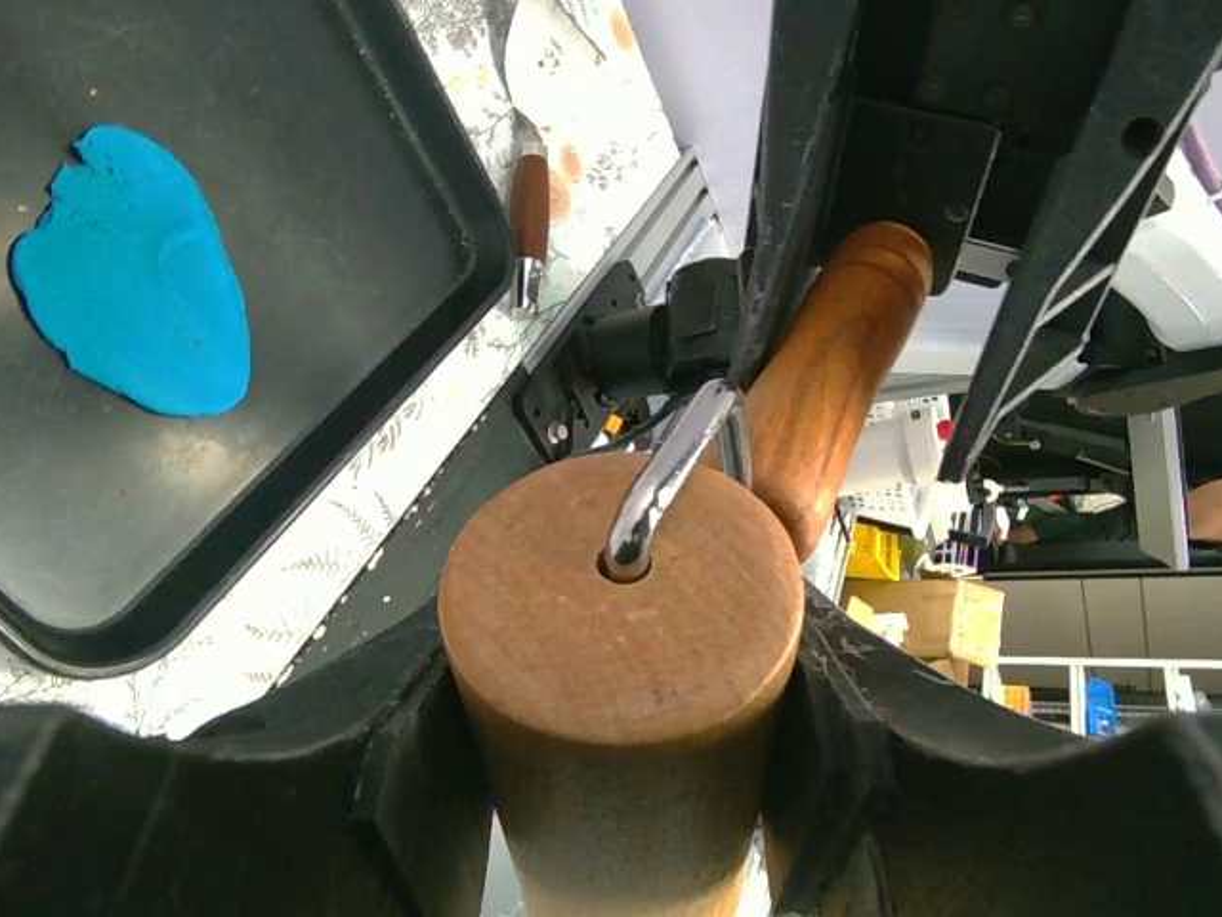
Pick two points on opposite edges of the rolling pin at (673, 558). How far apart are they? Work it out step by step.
Real span ≈ 3.8 cm
Edges: (488, 502), (802, 598)
Span in the image = √((802 - 488)² + (598 - 502)²) = 328 px
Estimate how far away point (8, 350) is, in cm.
28.6
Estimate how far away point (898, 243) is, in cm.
21.4
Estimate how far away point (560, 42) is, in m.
0.605
